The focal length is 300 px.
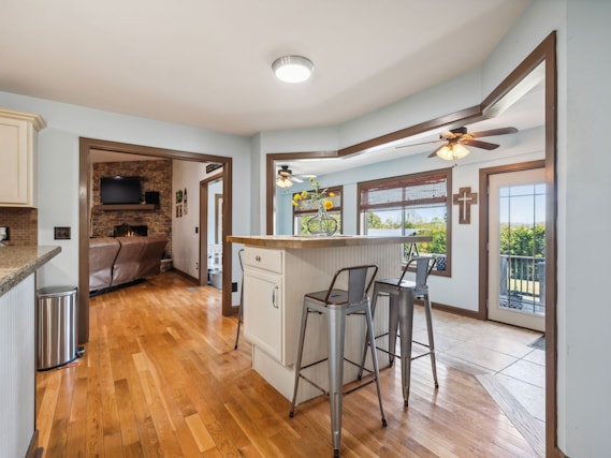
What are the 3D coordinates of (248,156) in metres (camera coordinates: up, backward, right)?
(1.00, -4.05, -0.79)

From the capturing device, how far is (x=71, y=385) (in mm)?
2137

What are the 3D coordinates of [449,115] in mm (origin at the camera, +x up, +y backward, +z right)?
(957, -2561, 1202)

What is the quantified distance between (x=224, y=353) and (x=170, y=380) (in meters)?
0.58

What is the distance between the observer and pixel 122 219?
7525 millimetres

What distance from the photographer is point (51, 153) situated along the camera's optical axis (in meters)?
2.79

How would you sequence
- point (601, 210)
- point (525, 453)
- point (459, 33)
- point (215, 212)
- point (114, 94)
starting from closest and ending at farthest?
point (601, 210) → point (525, 453) → point (459, 33) → point (114, 94) → point (215, 212)

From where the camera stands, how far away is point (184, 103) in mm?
2916

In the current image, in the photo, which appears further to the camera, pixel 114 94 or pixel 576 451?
pixel 114 94

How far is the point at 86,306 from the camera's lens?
2955 mm

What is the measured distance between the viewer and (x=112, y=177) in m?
7.17

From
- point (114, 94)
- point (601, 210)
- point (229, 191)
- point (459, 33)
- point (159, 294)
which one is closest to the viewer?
point (601, 210)

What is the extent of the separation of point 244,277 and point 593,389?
204 centimetres

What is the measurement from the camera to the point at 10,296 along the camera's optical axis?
1.06m

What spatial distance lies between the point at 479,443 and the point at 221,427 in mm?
1467

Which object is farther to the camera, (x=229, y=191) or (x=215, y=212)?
(x=215, y=212)

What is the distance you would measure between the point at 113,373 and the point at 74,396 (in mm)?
327

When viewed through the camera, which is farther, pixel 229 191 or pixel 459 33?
pixel 229 191

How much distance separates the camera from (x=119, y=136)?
313cm

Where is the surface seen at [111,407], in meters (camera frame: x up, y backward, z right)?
(-1.17, -1.90, -1.28)

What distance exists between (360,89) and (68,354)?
3464 millimetres

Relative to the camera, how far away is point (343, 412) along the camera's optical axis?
195 centimetres

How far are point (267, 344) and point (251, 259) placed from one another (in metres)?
0.62
